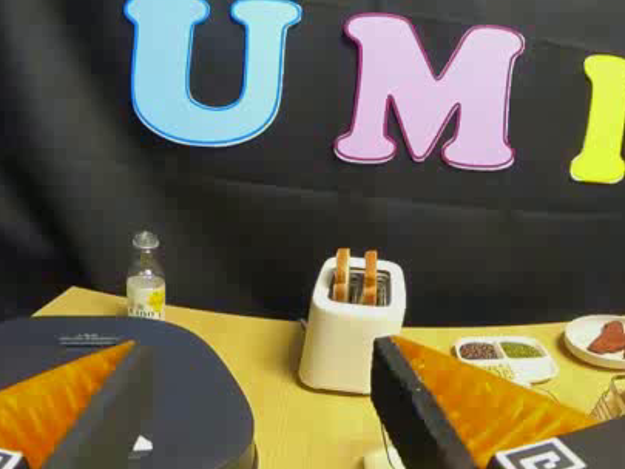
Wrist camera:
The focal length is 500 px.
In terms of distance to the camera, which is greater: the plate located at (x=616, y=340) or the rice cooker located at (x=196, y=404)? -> The plate
